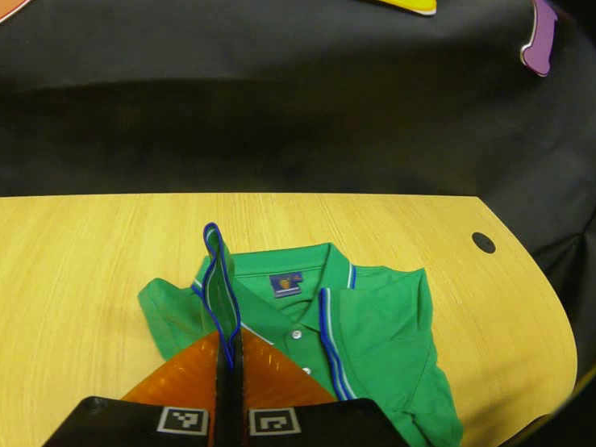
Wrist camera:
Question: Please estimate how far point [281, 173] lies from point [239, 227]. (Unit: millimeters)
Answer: roughly 97 mm

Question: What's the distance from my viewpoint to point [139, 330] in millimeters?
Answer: Somewhere near 157 mm.

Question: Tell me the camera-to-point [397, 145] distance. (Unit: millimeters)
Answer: I'd say 331 mm.

